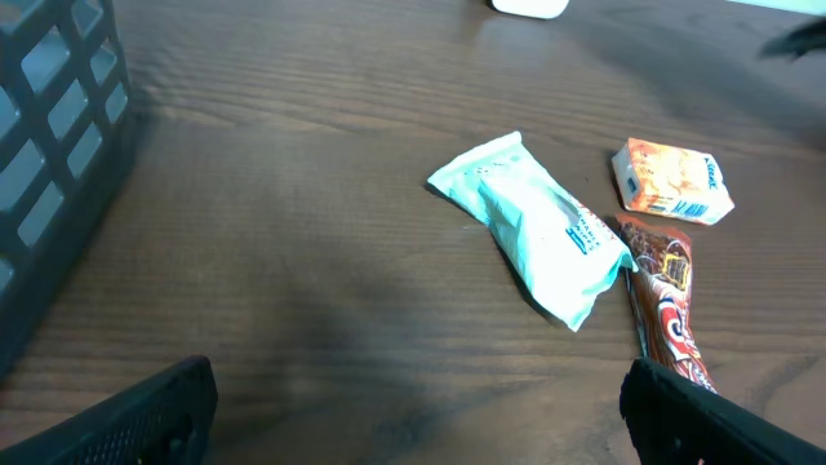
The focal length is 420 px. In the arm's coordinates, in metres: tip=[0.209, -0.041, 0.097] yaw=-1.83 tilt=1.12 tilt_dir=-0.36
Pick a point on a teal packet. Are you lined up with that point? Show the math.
Teal packet: at (565, 251)
Going straight down, the gripper lands at: (362, 460)
Error right in the picture ≈ 0.099 m
Error up in the picture ≈ 0.101 m
Picture right, in the arm's axes = (cos(yaw), sin(yaw)) = (cos(-1.83), sin(-1.83)) = (-0.256, -0.967)
Picture up, in the arm's axes = (-sin(yaw), cos(yaw)) = (0.967, -0.256)
Move = error right × picture right + error up × picture up = 0.099 × (-0.256, -0.967) + 0.101 × (0.967, -0.256) = (0.072, -0.122) m
Target = tip + move = (0.209, -0.041) + (0.072, -0.122) = (0.281, -0.163) m
Length of the move = √(0.072² + (-0.122)²) = 0.142 m
Lined up (within 0.02 m)? 0.142 ≥ 0.02, so no
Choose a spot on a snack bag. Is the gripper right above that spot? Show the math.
Snack bag: at (669, 176)
Going straight down, the gripper lands at: (362, 460)
Error right in the picture ≈ 0.199 m
Error up in the picture ≈ 0.181 m
Picture right, in the arm's axes = (cos(yaw), sin(yaw)) = (cos(-1.83), sin(-1.83)) = (-0.256, -0.967)
Picture up, in the arm's axes = (-sin(yaw), cos(yaw)) = (0.967, -0.256)
Move = error right × picture right + error up × picture up = 0.199 × (-0.256, -0.967) + 0.181 × (0.967, -0.256) = (0.124, -0.239) m
Target = tip + move = (0.209, -0.041) + (0.124, -0.239) = (0.333, -0.280) m
Length of the move = √(0.124² + (-0.239)²) = 0.269 m
Lined up (within 0.02 m)? 0.269 ≥ 0.02, so no
